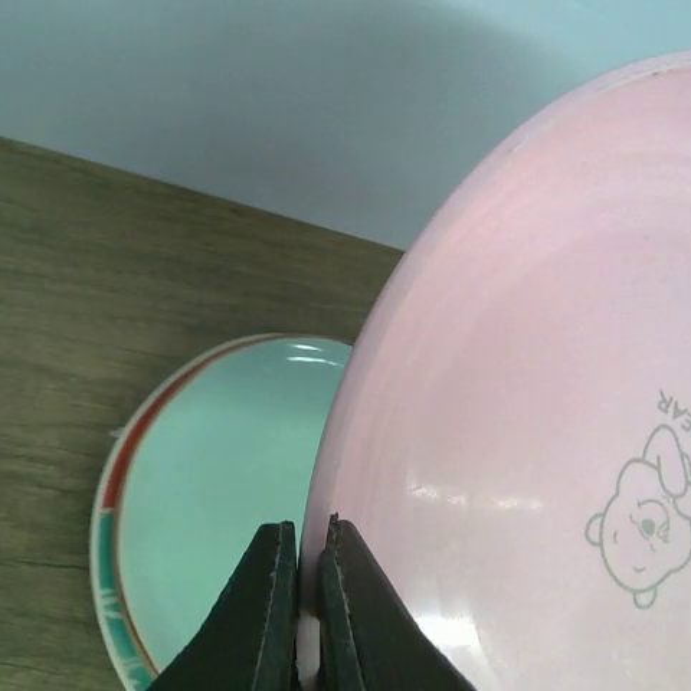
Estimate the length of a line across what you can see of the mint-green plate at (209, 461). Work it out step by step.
Actual size ≈ 17.2 cm
Opposite edges: (95, 598), (337, 341)
Size in the image = √((337 - 95)² + (598 - 341)²) = 353 px
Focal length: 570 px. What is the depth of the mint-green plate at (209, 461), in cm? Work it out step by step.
Distance from the camera = focal length · actual size / size in the image = 570 · 17.2 / 353 = 27.8 cm
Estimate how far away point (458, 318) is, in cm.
11.3
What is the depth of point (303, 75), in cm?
28.2
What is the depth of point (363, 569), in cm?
7.3
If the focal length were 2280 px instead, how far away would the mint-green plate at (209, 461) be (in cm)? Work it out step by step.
Distance from the camera = focal length · actual size / size in the image = 2280 · 17.2 / 353 = 111.1 cm
